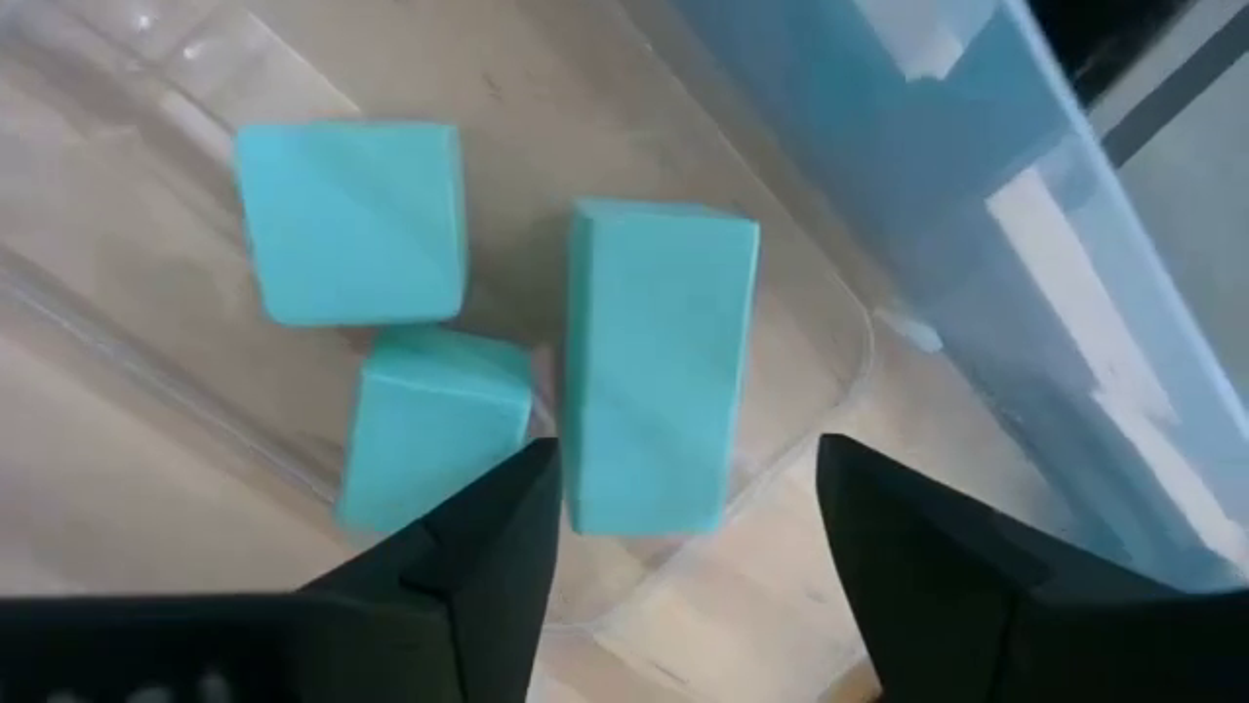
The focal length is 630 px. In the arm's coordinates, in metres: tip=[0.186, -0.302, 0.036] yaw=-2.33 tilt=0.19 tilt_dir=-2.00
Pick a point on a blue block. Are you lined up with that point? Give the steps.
Blue block: pixel (660, 256)
Going straight down, the gripper lands at: (683, 436)
Gap right in the picture ≈ -0.005 m
Gap up in the picture ≈ 0.034 m
Picture right, in the arm's axes = (cos(yaw), sin(yaw)) = (cos(-2.33), sin(-2.33)) = (-0.688, -0.725)
Picture up, in the arm's axes = (-sin(yaw), cos(yaw)) = (0.725, -0.688)
Move = gap right × picture right + gap up × picture up = -0.005 × (-0.688, -0.725) + 0.034 × (0.725, -0.688) = (0.028, -0.020) m
Target = tip + move = (0.186, -0.302) + (0.028, -0.020) = (0.214, -0.322) m
Distance to move = √(0.028² + (-0.020)²) = 0.034 m
Lined up (within 0.02 m)? 0.034 ≥ 0.02, so no
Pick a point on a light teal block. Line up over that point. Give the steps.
Light teal block: pixel (443, 401)
Going straight down, the gripper lands at: (683, 436)
Gap right in the picture ≈ -0.043 m
Gap up in the picture ≈ 0.010 m
Picture right, in the arm's axes = (cos(yaw), sin(yaw)) = (cos(-2.33), sin(-2.33)) = (-0.688, -0.725)
Picture up, in the arm's axes = (-sin(yaw), cos(yaw)) = (0.725, -0.688)
Move = gap right × picture right + gap up × picture up = -0.043 × (-0.688, -0.725) + 0.010 × (0.725, -0.688) = (0.037, 0.024) m
Target = tip + move = (0.186, -0.302) + (0.037, 0.024) = (0.223, -0.278) m
Distance to move = √(0.037² + 0.024²) = 0.044 m
Lined up before moving (within 0.02 m)? 0.044 ≥ 0.02, so no
